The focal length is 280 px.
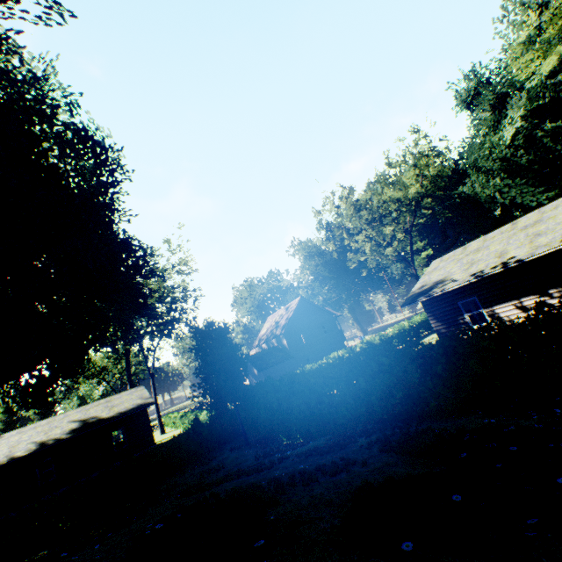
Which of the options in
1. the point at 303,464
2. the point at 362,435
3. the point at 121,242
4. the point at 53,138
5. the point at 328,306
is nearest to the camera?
the point at 303,464

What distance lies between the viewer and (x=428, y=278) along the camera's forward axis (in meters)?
18.6

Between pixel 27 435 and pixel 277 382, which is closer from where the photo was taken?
pixel 277 382

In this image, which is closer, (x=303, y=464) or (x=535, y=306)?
(x=303, y=464)

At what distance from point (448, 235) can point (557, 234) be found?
201ft

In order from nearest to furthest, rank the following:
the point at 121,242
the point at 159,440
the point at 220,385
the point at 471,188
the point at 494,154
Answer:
1. the point at 220,385
2. the point at 121,242
3. the point at 159,440
4. the point at 494,154
5. the point at 471,188

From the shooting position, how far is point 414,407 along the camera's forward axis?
357 inches

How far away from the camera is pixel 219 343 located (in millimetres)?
18484

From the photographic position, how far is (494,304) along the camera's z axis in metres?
14.6

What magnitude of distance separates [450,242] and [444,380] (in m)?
73.5

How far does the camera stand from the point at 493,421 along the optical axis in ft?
17.0

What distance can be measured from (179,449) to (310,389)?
11775 mm

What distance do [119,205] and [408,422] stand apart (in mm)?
19607

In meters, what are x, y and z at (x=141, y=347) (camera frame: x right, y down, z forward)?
(-20.11, 9.58, 40.59)

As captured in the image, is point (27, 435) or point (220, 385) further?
point (27, 435)

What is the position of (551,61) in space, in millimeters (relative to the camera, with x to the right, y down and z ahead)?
(21104, -17068, 21891)

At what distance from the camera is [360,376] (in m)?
10.1

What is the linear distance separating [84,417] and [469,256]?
33100mm

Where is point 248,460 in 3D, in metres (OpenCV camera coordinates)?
(-1.66, 9.32, 14.59)

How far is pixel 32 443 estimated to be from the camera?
21922 millimetres

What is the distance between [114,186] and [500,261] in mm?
21868

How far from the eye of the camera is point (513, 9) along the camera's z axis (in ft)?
126

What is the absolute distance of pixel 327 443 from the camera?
824cm
